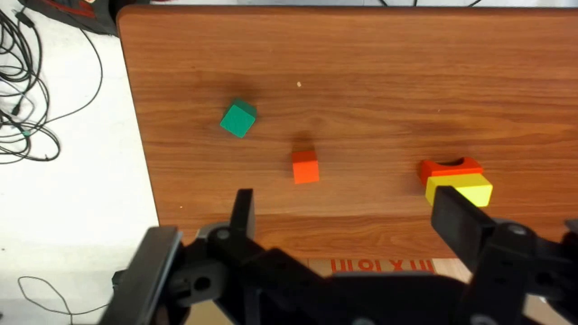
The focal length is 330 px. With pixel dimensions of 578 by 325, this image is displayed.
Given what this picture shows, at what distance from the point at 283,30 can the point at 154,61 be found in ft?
0.47

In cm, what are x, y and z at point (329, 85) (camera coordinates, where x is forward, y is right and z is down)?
(37.0, 4.6, -8.7)

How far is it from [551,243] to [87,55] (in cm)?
125.7

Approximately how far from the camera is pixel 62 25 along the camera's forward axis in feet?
3.36

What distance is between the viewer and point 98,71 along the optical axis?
108.7 centimetres

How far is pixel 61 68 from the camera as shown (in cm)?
108.2

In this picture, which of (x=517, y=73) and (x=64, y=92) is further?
(x=64, y=92)

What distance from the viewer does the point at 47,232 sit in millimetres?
1390

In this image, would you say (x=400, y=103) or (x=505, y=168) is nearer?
(x=400, y=103)

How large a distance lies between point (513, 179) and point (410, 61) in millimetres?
224

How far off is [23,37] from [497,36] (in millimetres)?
1278

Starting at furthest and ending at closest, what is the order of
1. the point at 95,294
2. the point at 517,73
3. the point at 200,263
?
the point at 95,294, the point at 517,73, the point at 200,263

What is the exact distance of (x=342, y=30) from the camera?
34.2 centimetres

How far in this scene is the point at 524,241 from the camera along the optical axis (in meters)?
0.11

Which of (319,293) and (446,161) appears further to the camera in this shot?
(446,161)

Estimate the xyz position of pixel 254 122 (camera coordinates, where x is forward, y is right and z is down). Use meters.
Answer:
(0.390, -0.041, -0.048)

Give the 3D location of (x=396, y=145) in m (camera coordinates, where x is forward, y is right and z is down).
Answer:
(0.408, 0.133, -0.022)

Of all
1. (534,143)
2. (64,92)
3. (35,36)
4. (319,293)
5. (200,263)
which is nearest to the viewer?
(319,293)

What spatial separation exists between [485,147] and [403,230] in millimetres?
154

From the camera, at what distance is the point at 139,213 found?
4.412 feet

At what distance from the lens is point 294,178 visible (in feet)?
1.41

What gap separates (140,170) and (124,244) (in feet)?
1.29

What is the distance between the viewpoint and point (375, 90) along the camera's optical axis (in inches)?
14.71
